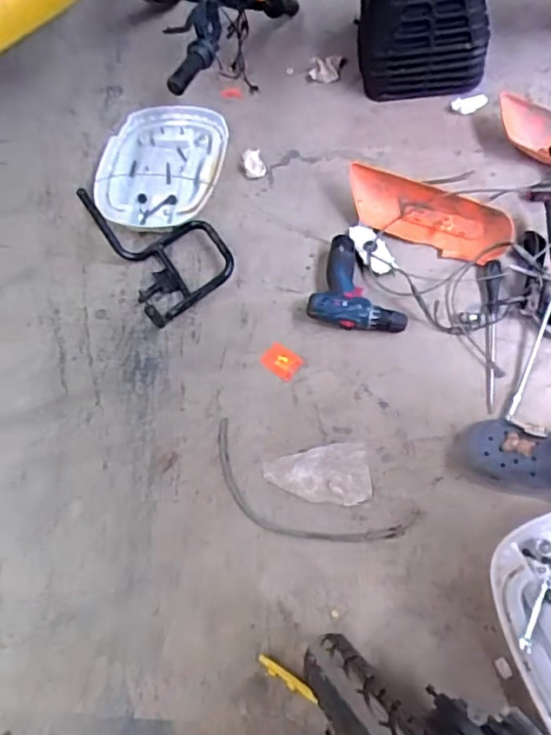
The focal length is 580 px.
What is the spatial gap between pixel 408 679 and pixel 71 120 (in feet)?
4.415

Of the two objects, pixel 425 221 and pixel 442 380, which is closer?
pixel 442 380

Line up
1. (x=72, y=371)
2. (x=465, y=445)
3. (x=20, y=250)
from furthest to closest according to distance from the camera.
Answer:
(x=20, y=250) → (x=72, y=371) → (x=465, y=445)

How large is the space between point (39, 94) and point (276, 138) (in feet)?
1.951

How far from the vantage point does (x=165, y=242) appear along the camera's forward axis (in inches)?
47.12

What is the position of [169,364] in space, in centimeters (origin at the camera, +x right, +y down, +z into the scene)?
(-19.6, -0.6, 108.0)

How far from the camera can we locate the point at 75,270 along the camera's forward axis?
1.193m

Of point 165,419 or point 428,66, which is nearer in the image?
point 165,419

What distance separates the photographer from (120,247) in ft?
3.848

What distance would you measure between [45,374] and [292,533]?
21.77 inches

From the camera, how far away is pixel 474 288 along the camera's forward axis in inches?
42.37

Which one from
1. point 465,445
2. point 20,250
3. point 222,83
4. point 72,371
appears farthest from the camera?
point 222,83

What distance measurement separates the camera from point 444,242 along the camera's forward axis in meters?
1.140

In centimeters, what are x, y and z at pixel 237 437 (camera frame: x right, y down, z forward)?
(-6.5, 12.1, 100.2)

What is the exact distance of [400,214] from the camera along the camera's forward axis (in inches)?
45.67

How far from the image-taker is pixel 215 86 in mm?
1372

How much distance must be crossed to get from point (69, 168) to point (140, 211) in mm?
241

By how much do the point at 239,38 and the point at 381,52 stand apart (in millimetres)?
346

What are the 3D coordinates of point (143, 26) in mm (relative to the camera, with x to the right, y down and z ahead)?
(-342, -887, 1510)

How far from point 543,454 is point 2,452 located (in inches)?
34.83

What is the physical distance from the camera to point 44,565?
3.074 feet

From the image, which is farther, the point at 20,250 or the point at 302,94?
the point at 302,94

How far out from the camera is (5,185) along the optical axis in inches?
50.94
